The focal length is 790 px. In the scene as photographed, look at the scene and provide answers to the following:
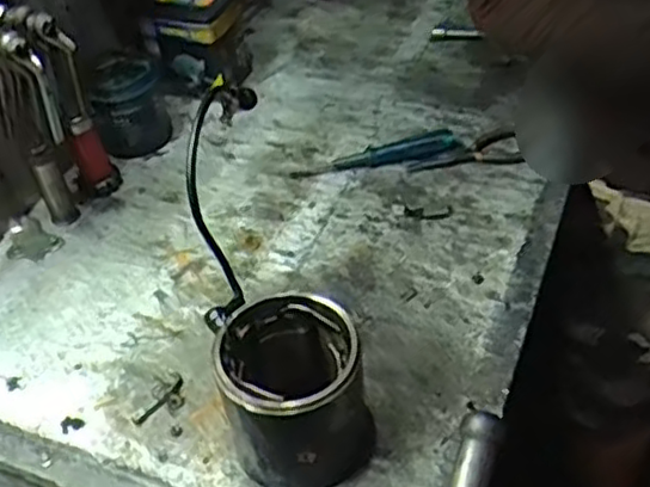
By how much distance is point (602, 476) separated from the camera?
57.50 inches

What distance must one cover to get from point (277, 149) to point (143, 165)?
171mm

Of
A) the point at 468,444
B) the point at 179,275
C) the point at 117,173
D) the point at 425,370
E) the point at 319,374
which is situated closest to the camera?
the point at 468,444

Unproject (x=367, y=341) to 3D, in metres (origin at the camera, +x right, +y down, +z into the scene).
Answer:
(0.041, 0.096, 0.766)

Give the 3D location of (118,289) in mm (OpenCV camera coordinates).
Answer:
(-220, 49, 836)

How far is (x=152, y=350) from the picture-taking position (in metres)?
0.77

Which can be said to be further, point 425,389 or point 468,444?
point 425,389

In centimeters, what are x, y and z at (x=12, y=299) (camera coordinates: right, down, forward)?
(-33.5, 6.0, 84.0)

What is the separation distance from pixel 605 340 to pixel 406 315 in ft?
1.29

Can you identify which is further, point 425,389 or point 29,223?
point 29,223

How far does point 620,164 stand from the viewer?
1.02 metres

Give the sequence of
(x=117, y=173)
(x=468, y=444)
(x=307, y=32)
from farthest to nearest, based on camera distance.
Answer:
(x=307, y=32) → (x=117, y=173) → (x=468, y=444)

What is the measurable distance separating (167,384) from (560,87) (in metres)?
0.64

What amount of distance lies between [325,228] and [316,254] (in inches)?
1.76

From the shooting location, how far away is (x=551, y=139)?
1.12 m

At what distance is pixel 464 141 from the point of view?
0.96 metres

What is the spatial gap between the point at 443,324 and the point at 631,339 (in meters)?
0.38

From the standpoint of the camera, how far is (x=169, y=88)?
1050 millimetres

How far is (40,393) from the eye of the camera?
747 millimetres

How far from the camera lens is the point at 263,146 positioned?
1.00m

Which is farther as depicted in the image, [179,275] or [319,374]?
[179,275]

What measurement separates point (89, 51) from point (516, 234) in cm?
55.9

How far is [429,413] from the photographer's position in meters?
0.70
